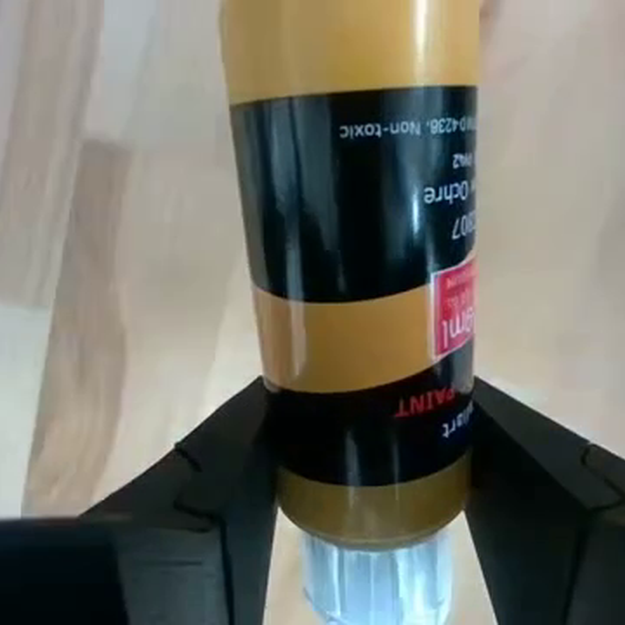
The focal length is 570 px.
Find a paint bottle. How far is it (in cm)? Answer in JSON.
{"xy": [351, 70], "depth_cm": 6.4}
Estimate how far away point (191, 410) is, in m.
0.148
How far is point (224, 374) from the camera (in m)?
0.146
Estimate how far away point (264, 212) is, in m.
0.075
